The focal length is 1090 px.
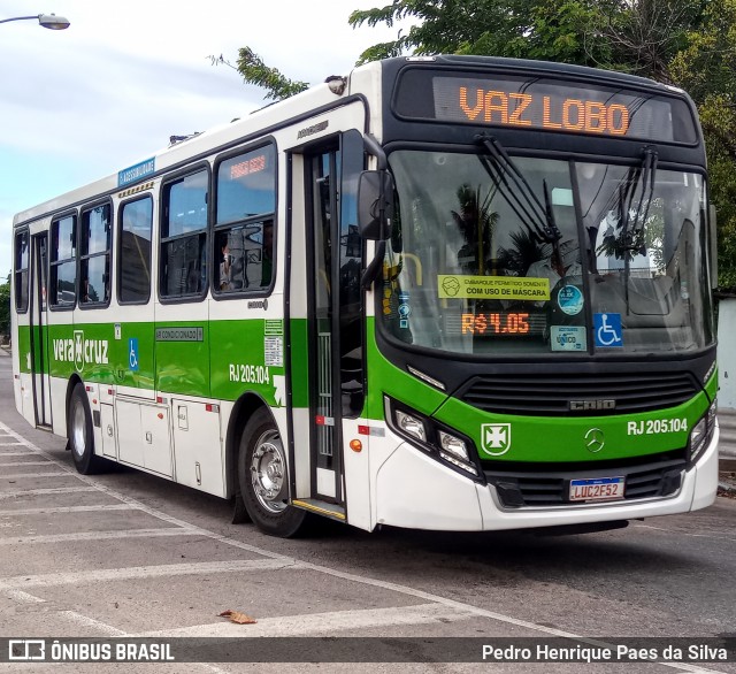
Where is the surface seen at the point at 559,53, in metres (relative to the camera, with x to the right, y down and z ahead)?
(3.06, -4.54, 17.44)

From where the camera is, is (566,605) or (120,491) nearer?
(566,605)

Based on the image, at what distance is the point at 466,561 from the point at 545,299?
2091mm

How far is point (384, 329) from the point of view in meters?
7.04

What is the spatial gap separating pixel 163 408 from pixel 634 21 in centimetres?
1035

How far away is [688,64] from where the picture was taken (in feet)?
46.8

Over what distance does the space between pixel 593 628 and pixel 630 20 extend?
12.9 meters

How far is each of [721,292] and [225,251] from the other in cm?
874

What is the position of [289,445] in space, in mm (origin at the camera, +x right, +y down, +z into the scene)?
(-598, 825, 8273)

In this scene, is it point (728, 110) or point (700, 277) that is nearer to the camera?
point (700, 277)

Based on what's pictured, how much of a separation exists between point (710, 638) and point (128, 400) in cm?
734

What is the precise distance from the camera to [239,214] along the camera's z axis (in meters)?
9.20

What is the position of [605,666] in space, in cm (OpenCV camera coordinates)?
(119, 165, 545)

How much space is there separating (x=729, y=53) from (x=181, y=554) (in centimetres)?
989

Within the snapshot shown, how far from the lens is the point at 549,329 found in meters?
7.21

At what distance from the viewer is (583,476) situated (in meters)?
7.23

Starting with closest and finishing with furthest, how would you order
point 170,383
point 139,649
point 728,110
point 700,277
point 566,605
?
point 139,649, point 566,605, point 700,277, point 170,383, point 728,110

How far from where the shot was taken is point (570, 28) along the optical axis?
1705 centimetres

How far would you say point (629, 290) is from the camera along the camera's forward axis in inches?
295

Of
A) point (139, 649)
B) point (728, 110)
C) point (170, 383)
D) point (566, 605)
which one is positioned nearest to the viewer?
point (139, 649)

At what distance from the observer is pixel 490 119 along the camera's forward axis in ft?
24.0

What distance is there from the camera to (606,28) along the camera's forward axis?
17.2 meters
